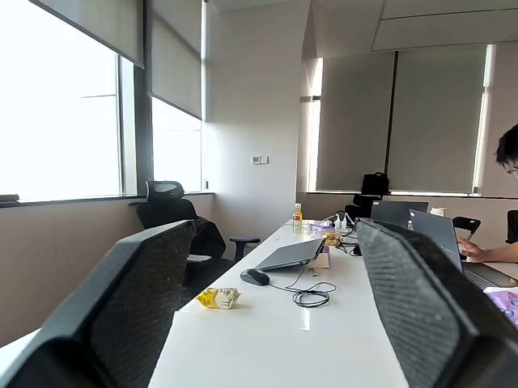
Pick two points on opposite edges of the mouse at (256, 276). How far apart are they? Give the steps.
True size ≈ 9.6 cm
Opposite edges: (242, 272), (269, 281)
Size in the image = √((269 − 242)² + (281 − 272)²) = 28 px
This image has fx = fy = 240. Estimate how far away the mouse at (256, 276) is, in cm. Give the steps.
Depth = focal length × true size ÷ size in the image = 240 × 9.6 ÷ 28 = 82.3 cm
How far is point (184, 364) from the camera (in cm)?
42.8
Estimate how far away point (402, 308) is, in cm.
6.5
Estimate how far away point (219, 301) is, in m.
0.612
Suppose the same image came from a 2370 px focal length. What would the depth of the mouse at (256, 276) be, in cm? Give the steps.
Depth = focal length × true size ÷ size in the image = 2370 × 9.6 ÷ 28 = 812.6 cm
